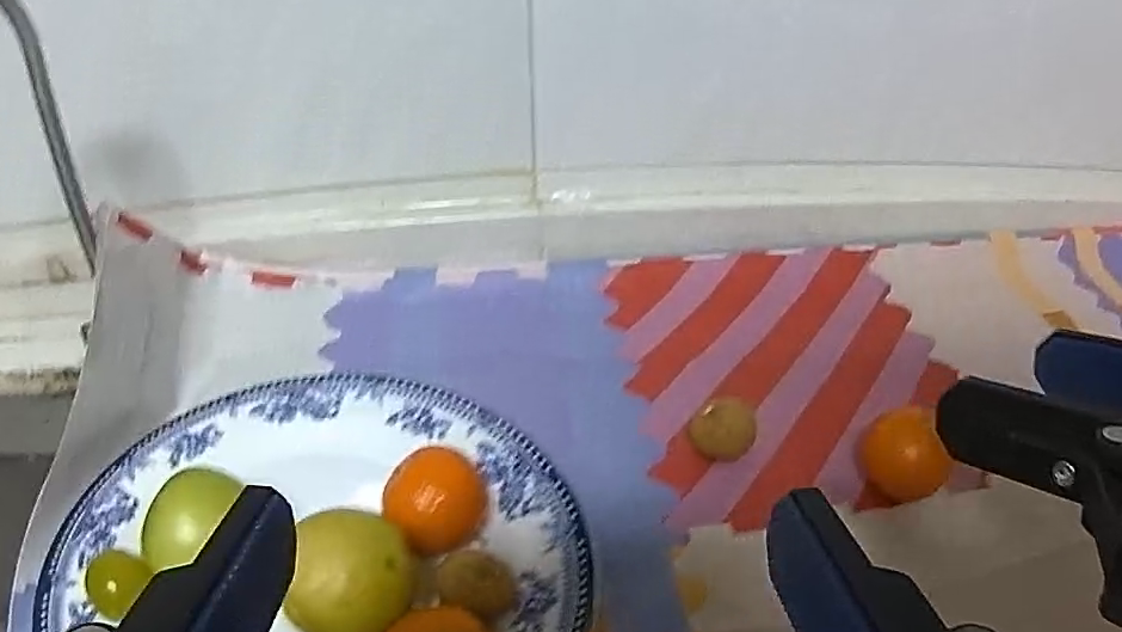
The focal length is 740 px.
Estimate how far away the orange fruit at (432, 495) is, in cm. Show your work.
Physical size ~ 3.8 cm
Edges: (402, 460), (470, 537)
Apparent size = sqrt((470 - 402)**2 + (537 - 460)**2) = 103 px
Depth = focal length * physical size / apparent size = 740 * 3.8 / 103 = 27.3 cm
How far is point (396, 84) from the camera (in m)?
0.377
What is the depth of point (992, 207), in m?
0.431
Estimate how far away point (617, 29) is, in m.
0.369
